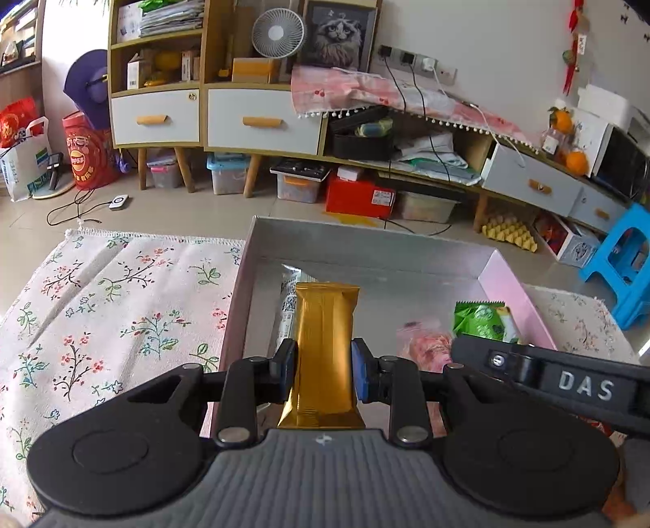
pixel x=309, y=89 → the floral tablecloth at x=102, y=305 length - 79.8 centimeters
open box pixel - x=366, y=244
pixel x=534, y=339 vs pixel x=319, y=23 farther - pixel x=319, y=23
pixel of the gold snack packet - x=325, y=345
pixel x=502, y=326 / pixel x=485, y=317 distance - 1.6 centimeters
